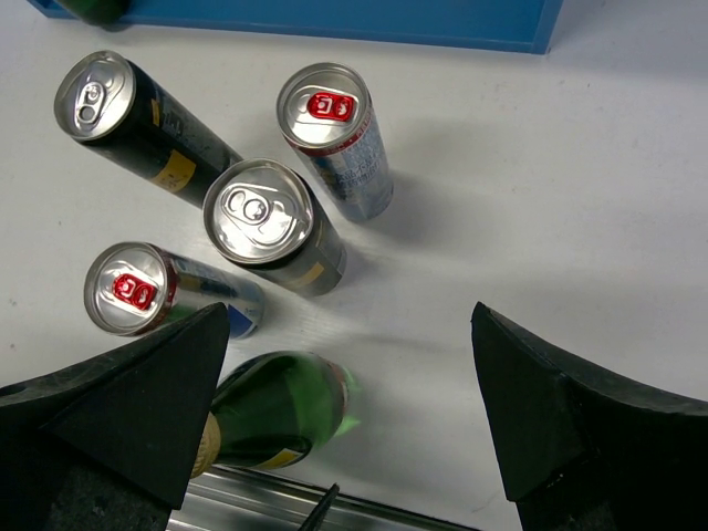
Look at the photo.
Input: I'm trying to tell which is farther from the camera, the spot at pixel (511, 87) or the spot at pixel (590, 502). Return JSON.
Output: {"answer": "spot at pixel (511, 87)"}
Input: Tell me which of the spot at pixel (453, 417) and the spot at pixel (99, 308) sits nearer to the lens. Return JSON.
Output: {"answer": "spot at pixel (99, 308)"}
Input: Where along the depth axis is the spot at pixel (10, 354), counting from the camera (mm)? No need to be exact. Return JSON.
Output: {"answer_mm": 389}
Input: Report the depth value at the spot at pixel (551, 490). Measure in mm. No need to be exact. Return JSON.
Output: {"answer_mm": 84}
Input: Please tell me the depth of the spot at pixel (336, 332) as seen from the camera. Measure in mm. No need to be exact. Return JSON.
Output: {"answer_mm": 341}
